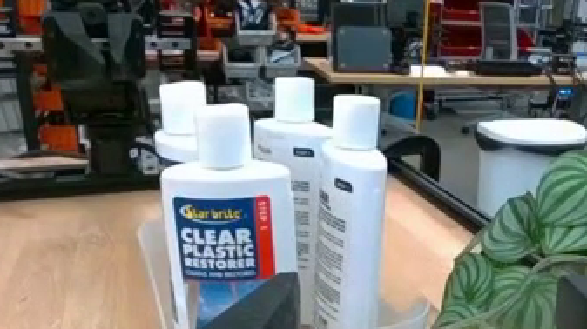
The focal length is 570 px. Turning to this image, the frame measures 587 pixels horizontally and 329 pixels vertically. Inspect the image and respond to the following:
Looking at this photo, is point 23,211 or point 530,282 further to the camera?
point 23,211

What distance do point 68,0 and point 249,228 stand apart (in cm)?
35.9

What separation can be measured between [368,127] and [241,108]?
74mm

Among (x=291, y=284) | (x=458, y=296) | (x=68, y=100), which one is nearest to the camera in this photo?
(x=291, y=284)

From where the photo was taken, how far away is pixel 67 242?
0.589 m

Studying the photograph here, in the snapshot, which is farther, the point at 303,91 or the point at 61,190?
the point at 61,190

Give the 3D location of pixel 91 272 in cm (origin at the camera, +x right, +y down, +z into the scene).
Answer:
(-17.5, 9.6, 52.5)

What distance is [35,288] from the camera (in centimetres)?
50.0

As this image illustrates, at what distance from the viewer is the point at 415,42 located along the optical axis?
9.328 feet

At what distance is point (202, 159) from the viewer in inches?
11.38

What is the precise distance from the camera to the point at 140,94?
71.9cm

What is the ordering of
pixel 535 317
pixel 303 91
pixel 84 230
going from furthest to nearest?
pixel 84 230
pixel 303 91
pixel 535 317

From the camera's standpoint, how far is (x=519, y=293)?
31.5cm

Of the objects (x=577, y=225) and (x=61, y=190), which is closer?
(x=577, y=225)

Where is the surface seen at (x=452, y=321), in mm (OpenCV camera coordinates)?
(98, 97, 334)

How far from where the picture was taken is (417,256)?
53.8 cm

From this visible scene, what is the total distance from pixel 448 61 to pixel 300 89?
249.0 cm

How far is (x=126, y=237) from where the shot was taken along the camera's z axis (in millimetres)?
596

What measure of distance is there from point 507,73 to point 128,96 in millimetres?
2219

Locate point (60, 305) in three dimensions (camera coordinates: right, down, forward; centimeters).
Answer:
(-18.0, 11.2, 47.0)

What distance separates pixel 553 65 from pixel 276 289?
291.5 cm

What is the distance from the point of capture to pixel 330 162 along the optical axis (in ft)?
1.064

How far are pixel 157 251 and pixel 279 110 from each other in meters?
0.130
